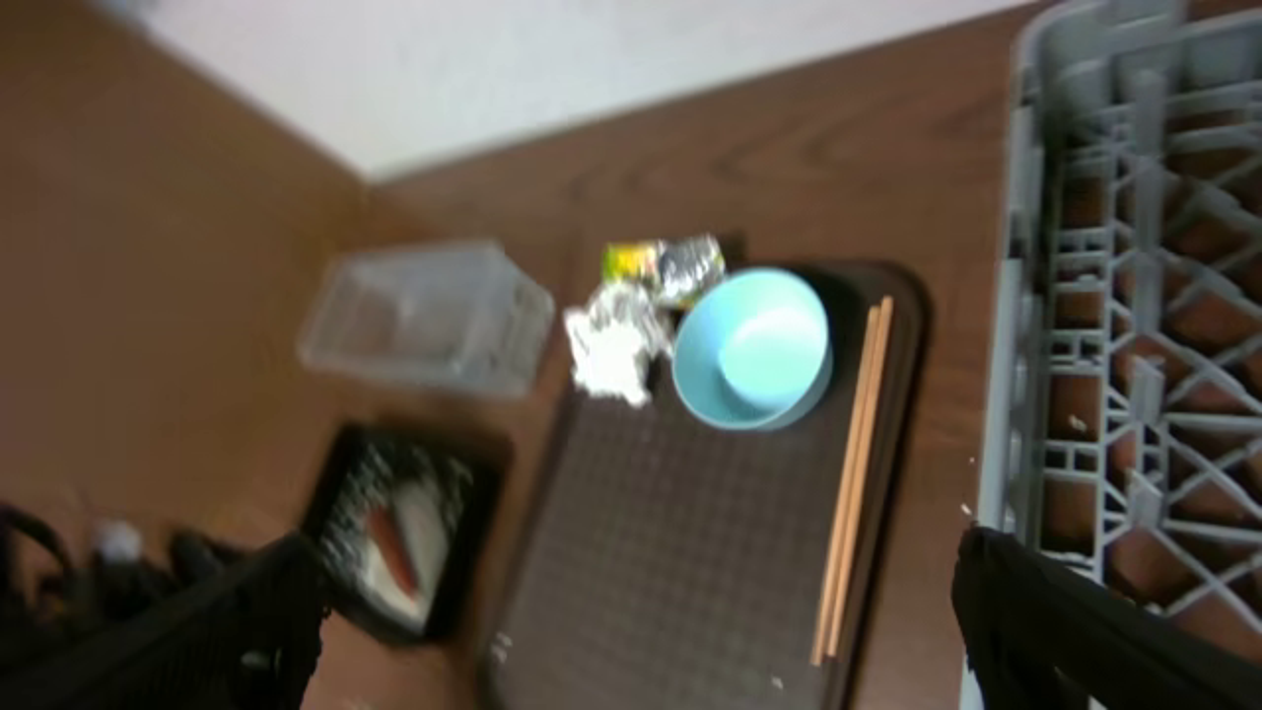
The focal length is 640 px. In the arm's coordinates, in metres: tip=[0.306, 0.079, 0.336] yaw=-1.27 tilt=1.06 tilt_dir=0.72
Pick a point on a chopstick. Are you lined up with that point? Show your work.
Chopstick: pixel (839, 568)
Going straight down, the gripper lands at: (998, 665)
Offset right in the image ≈ -0.077 m
Offset up in the image ≈ 0.056 m
Image right, in the arm's axes = (cos(yaw), sin(yaw)) = (cos(-1.27), sin(-1.27)) = (0.296, -0.955)
Image up, in the arm's axes = (-sin(yaw), cos(yaw)) = (0.955, 0.296)
Move = offset right * image right + offset up * image up = -0.077 * (0.296, -0.955) + 0.056 * (0.955, 0.296) = (0.031, 0.090) m
New position = tip + move = (0.306, 0.079) + (0.031, 0.090) = (0.337, 0.169) m
Length of the move = sqrt(0.031^2 + 0.090^2) = 0.095 m
Lined up (within 0.02 m)? 0.095 >= 0.02, so no
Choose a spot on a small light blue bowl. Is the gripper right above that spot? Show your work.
Small light blue bowl: pixel (752, 367)
Going straight down, the gripper lands at: (998, 665)
Offset right in the image ≈ -0.121 m
Offset up in the image ≈ 0.209 m
Image right, in the arm's axes = (cos(yaw), sin(yaw)) = (cos(-1.27), sin(-1.27)) = (0.296, -0.955)
Image up, in the arm's axes = (-sin(yaw), cos(yaw)) = (0.955, 0.296)
Move = offset right * image right + offset up * image up = -0.121 * (0.296, -0.955) + 0.209 * (0.955, 0.296) = (0.164, 0.177) m
New position = tip + move = (0.306, 0.079) + (0.164, 0.177) = (0.470, 0.256) m
Length of the move = sqrt(0.164^2 + 0.177^2) = 0.241 m
Lined up (within 0.02 m)? 0.241 >= 0.02, so no
